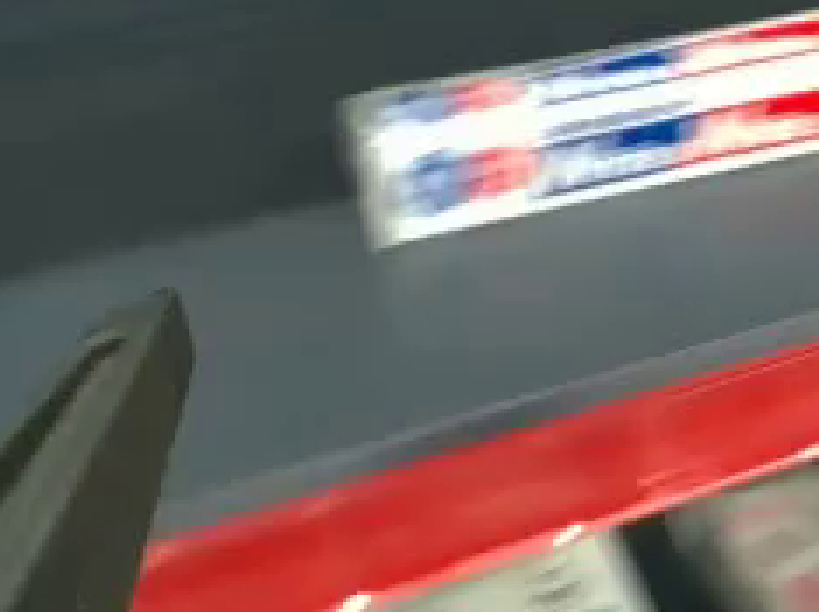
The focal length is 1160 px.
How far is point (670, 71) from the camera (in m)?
0.398
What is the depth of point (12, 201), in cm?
44.2
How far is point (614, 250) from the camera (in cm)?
39.0
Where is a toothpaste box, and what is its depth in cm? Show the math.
Position in the image: (519, 141)
Edges: (626, 47), (656, 184)
Span in pixels = √((656 − 626)² + (184 − 47)²) = 140 px
Actual span ≈ 4.9 cm
Distance from the camera = focal length × actual span / span in pixels = 1160 × 4.9 / 140 = 40.6 cm
